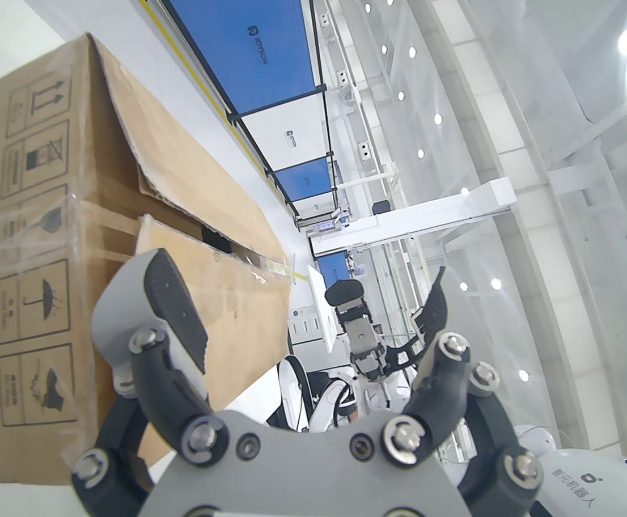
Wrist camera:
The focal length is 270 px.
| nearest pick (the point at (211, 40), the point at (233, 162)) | the point at (211, 40) |
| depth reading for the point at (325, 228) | 620 centimetres |
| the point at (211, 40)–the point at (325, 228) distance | 436 centimetres |
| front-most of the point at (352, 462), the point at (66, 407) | the point at (352, 462) |
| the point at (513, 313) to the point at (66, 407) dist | 718 centimetres |
